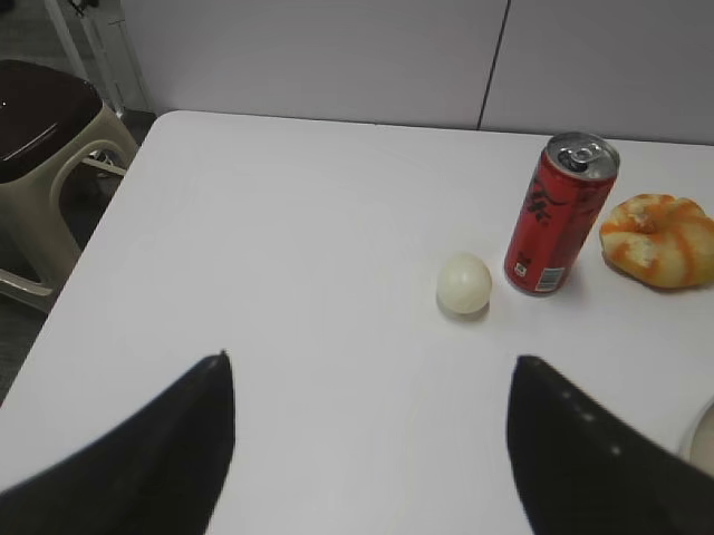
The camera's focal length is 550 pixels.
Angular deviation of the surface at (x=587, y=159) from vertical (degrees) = 88
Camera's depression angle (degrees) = 50
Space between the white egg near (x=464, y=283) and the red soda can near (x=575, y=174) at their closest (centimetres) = 3
